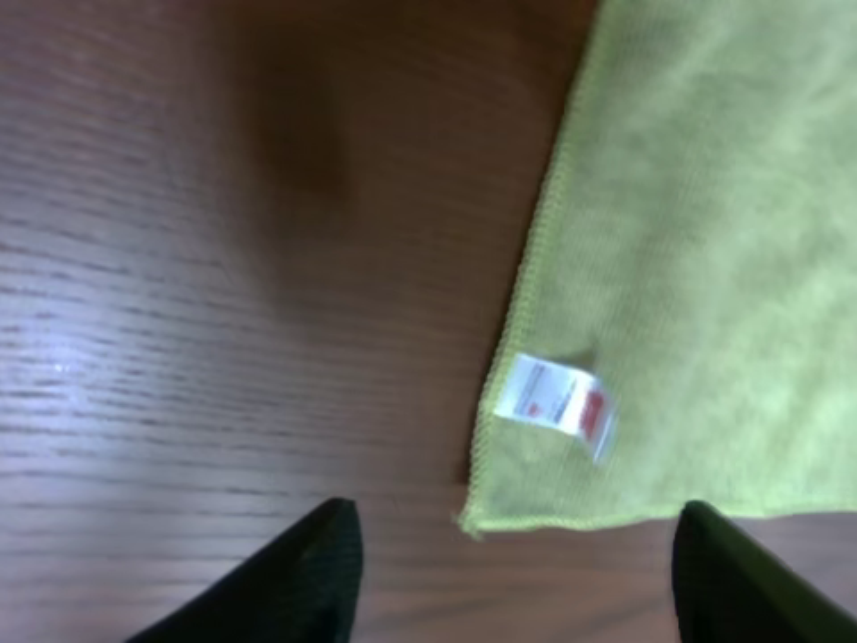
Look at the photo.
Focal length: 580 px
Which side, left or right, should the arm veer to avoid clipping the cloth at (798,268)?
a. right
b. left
b
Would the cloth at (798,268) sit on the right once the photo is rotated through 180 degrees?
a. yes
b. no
b
